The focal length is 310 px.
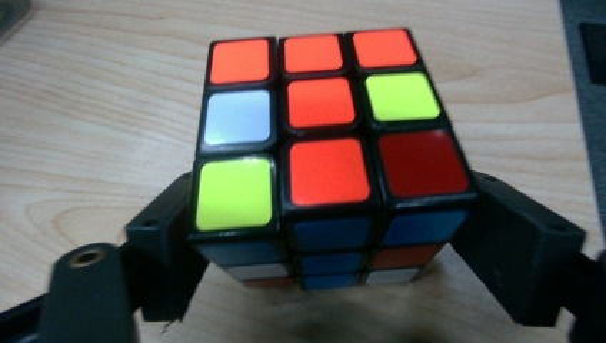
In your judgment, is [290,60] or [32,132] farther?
[32,132]

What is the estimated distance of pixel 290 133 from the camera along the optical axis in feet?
0.20

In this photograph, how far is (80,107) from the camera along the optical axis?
0.509 ft

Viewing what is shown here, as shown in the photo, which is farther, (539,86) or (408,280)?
(539,86)

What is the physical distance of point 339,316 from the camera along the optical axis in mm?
101

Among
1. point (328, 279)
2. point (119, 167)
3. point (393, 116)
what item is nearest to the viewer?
point (393, 116)

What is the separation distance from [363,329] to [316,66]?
0.08 meters

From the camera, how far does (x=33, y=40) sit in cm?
18.6

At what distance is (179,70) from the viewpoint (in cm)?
16.5

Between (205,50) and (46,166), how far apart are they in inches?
3.75

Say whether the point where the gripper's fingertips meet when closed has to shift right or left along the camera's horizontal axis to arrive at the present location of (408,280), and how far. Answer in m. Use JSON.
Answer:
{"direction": "right", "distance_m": 0.027}

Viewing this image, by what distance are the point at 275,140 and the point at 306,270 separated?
0.04 m

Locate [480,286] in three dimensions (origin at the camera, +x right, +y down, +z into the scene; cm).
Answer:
(6.0, 3.9, 10.4)

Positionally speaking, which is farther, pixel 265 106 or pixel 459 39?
pixel 459 39

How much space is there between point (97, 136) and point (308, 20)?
0.420ft

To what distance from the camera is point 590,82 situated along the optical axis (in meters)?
0.99

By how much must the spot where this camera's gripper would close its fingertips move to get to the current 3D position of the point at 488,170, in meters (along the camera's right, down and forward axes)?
(0.066, -0.007, 0.012)

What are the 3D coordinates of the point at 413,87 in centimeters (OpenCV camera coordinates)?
(2.4, -1.8, 6.7)

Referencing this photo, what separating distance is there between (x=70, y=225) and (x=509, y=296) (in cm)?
14.8

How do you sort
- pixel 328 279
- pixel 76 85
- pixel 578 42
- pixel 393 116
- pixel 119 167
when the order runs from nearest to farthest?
pixel 393 116, pixel 328 279, pixel 119 167, pixel 76 85, pixel 578 42

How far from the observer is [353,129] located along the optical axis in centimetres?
6.2

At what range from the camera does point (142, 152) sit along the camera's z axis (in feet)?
0.46

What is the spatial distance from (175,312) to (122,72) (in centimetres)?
14.9

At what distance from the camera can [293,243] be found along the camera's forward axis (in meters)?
0.06

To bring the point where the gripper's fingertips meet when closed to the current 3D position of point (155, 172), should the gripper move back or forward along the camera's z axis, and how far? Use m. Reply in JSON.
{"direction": "forward", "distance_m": 0.021}

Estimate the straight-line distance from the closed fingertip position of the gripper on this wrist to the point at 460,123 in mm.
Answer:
72

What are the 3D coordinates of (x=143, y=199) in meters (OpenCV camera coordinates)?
(-0.065, 0.012, 0.127)
